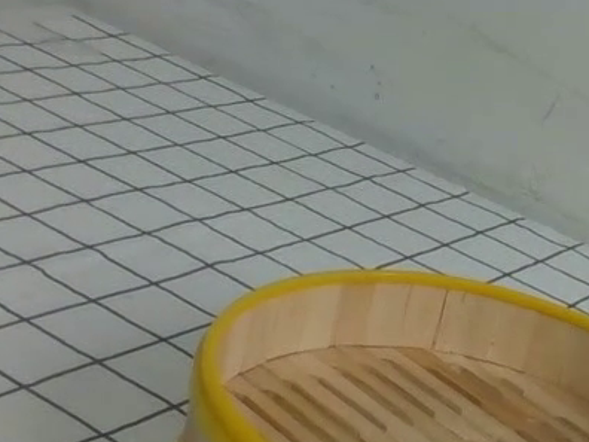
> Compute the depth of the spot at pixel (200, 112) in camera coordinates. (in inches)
39.7 inches
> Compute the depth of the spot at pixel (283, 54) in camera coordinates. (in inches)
42.1 inches
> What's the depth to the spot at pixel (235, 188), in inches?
34.8 inches
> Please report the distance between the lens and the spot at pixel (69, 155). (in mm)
890 millimetres
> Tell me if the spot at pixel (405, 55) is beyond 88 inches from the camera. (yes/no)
no
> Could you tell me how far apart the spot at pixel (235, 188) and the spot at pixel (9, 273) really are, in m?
0.198 metres
